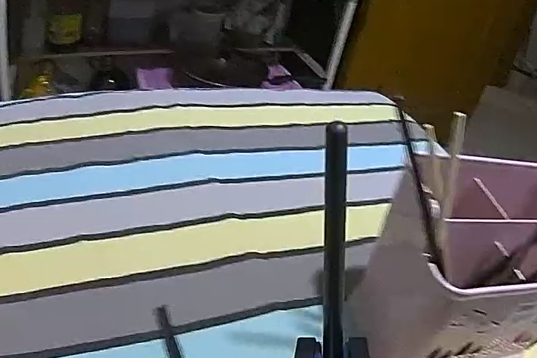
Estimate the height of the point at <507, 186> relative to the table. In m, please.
0.117
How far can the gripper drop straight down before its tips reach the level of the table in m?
0.172
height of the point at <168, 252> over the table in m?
0.000
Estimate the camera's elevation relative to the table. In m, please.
0.281
